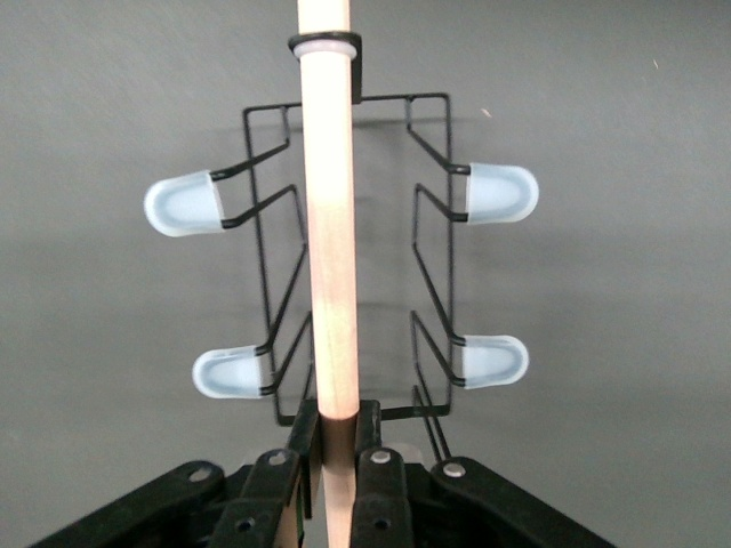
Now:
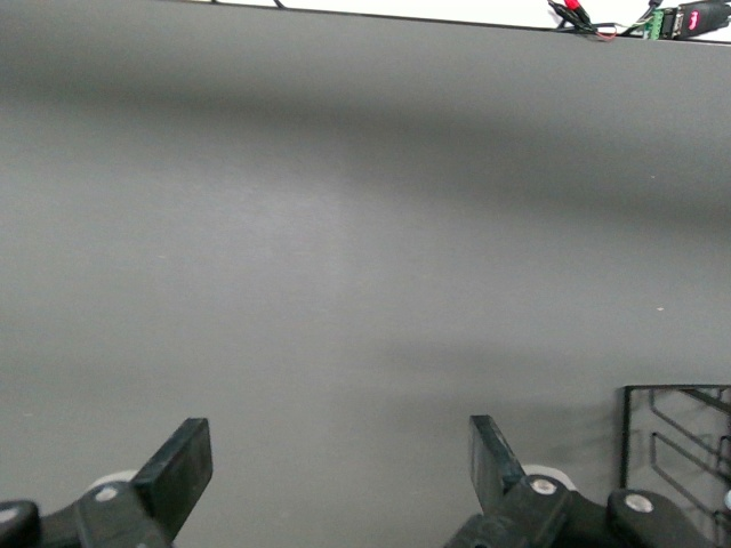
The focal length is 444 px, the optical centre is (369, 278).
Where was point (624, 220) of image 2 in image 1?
out of view
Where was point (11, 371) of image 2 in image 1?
out of view
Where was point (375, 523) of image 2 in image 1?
[128, 431]
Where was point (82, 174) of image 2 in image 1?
out of view
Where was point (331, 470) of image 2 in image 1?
[54, 373]
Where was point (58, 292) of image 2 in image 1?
out of view
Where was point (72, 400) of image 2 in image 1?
out of view
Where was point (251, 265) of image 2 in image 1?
out of view
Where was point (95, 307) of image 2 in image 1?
out of view
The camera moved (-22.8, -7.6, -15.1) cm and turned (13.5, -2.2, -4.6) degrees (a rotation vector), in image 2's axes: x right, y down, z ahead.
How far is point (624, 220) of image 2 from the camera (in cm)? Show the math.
Match in image 1: out of view, so can't triangulate
Depth by eye ~ 50.2 cm
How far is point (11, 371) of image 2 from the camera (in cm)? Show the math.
Match in image 1: out of view, so can't triangulate
Depth by eye ~ 52.4 cm
